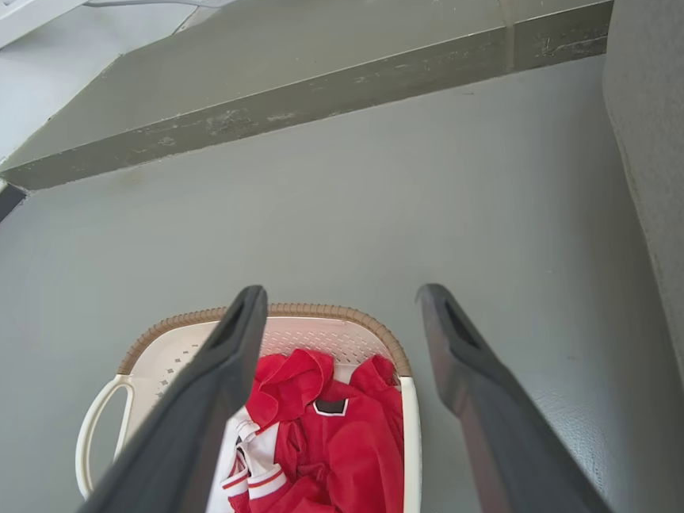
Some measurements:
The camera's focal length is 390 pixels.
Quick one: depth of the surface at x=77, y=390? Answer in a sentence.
Looking through the camera, the surface at x=77, y=390 is about 21.7 in away.
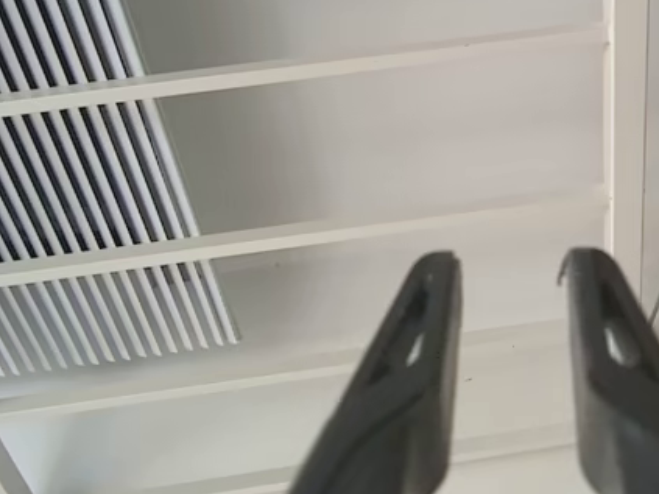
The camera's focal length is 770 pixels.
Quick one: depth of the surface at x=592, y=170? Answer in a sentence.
Looking through the camera, the surface at x=592, y=170 is about 42.2 in away.
